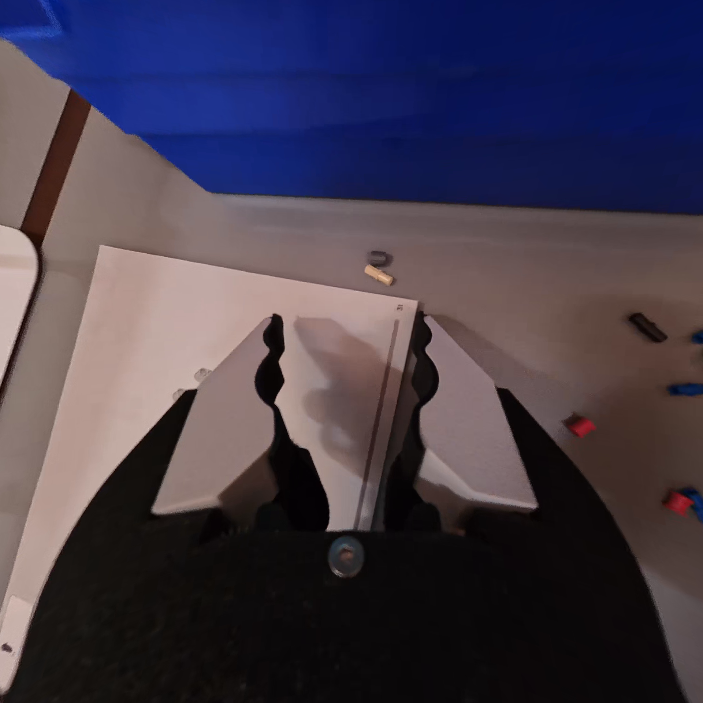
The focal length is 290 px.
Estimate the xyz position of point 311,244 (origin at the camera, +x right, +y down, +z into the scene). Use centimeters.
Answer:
(-2.3, -6.1, 16.7)

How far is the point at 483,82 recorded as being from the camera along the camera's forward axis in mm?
85

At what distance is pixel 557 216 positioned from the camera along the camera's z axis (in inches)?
5.96

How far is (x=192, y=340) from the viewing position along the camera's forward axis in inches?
6.67

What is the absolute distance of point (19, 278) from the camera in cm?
18.7

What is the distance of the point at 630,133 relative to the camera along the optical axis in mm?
97

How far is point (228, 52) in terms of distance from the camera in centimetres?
8.4

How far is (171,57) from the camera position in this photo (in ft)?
0.289

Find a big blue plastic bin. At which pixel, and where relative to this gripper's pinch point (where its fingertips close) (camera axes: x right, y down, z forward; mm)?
[380,95], offset (9, -67, -59)

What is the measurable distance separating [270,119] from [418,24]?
0.061m

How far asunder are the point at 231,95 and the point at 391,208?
0.295 ft

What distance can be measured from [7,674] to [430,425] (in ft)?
0.914

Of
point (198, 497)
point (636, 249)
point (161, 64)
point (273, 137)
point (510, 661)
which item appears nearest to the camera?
point (510, 661)

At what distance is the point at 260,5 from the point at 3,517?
28.2cm

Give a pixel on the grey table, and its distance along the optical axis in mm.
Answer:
(532, 266), 151 mm

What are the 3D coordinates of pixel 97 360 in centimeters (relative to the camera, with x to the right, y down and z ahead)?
(-15.1, 0.6, 17.5)

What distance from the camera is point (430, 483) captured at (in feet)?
0.230

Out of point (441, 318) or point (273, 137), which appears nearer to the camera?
point (273, 137)

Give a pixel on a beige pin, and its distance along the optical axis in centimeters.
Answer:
(378, 274), 15.7 centimeters

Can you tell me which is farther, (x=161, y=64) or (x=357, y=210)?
(x=357, y=210)

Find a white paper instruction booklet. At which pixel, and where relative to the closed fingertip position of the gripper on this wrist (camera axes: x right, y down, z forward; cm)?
[190,323], offset (-9.3, -0.2, 1.8)
